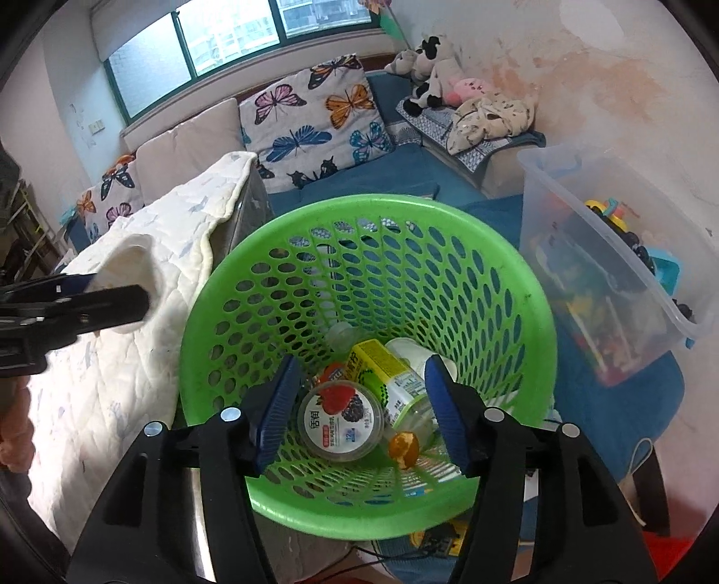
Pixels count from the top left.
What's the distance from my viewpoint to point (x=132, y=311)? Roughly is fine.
10 centimeters.
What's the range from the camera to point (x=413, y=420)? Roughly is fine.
26 centimeters.
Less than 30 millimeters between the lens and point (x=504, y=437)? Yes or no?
No.
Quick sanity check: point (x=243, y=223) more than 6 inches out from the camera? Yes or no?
Yes.
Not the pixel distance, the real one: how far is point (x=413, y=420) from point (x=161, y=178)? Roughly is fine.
132 centimeters.
